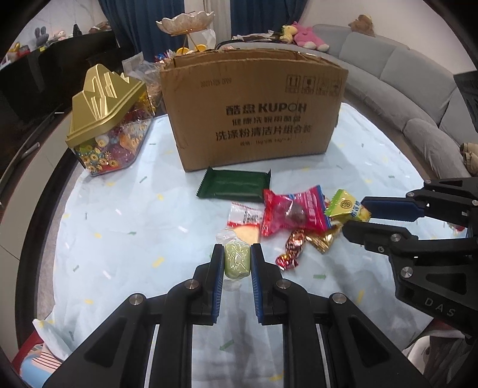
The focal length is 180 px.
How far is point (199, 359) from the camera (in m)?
0.122
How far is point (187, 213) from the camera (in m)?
0.219
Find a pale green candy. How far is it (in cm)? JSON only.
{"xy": [238, 251], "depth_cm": 11.9}
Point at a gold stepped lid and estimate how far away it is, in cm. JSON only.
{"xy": [108, 95], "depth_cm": 21.9}
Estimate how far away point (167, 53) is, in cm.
65.5
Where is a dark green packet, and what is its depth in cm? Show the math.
Position in the image: (244, 186)
Edge pixels: (201, 182), (268, 186)
Apparent size = √((268 − 201)² + (186 − 182)²) = 67 px
True size ≈ 8.7 cm
Depth = focal length × true size / apparent size = 180 × 8.7 / 67 = 23.4 cm
